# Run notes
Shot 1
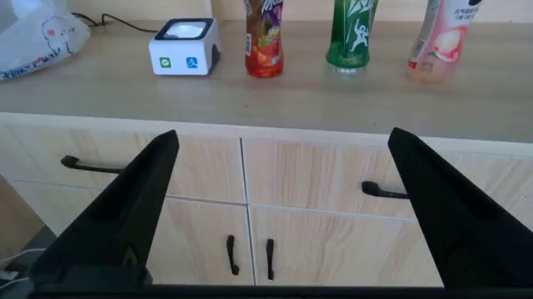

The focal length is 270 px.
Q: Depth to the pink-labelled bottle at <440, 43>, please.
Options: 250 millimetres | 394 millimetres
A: 394 millimetres
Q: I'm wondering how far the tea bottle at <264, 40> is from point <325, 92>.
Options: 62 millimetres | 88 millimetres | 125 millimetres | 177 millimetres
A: 125 millimetres
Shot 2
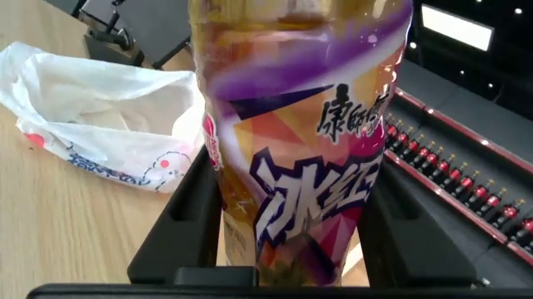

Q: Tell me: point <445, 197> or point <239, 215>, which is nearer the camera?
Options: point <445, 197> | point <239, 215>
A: point <239, 215>
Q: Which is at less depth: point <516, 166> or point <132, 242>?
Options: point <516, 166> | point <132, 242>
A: point <132, 242>
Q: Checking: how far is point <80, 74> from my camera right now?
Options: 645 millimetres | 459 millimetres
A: 459 millimetres
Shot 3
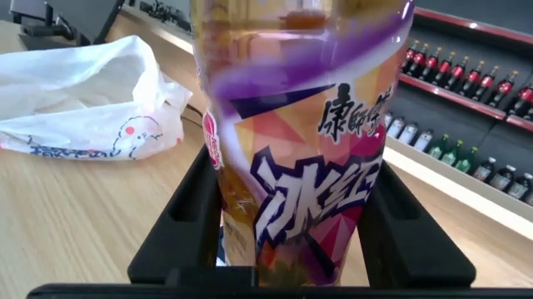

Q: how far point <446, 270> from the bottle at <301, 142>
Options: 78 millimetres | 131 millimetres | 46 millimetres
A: 46 millimetres
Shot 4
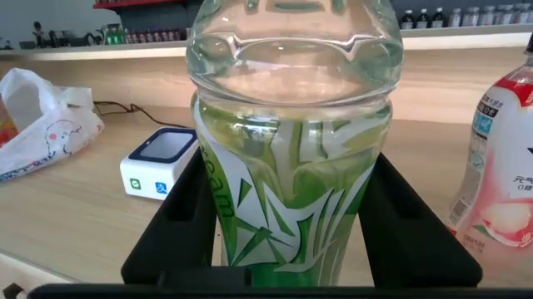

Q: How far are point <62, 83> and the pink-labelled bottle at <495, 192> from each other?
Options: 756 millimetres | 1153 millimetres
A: 1153 millimetres
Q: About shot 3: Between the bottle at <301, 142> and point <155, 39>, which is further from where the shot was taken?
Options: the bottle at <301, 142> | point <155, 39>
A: point <155, 39>
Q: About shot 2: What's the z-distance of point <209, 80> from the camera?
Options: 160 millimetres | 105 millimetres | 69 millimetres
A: 69 millimetres
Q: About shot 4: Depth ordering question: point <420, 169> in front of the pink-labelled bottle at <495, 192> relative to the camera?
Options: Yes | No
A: No
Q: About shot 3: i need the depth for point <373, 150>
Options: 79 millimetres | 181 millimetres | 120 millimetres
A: 79 millimetres
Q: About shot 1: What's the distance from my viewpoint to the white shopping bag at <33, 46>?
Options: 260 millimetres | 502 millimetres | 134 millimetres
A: 502 millimetres
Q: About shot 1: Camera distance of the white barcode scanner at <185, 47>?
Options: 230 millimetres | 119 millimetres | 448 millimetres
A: 448 millimetres
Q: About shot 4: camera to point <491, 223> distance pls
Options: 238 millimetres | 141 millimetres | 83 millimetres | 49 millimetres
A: 238 millimetres
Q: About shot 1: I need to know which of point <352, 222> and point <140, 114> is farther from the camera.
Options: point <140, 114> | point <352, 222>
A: point <352, 222>
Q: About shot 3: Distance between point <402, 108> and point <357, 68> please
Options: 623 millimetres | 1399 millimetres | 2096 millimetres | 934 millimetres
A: 2096 millimetres
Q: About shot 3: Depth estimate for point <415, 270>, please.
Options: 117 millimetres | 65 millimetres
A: 65 millimetres
